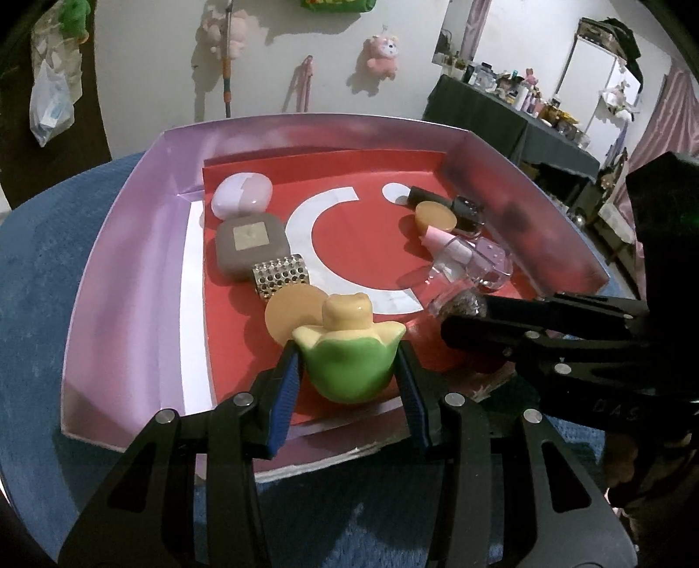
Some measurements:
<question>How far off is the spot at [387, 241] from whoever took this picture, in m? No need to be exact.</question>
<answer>Maybe 0.21 m.</answer>
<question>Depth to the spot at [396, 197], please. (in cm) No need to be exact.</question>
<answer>Maybe 25 cm.</answer>
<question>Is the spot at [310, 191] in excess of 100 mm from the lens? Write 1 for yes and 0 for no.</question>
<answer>1</answer>
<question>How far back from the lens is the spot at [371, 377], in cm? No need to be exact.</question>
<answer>The camera is 10 cm from the spot at [371, 377].</answer>
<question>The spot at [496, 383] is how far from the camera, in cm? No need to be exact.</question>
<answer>I'd say 11 cm.</answer>
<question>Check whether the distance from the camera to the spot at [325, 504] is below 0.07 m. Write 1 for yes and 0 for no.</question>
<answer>0</answer>
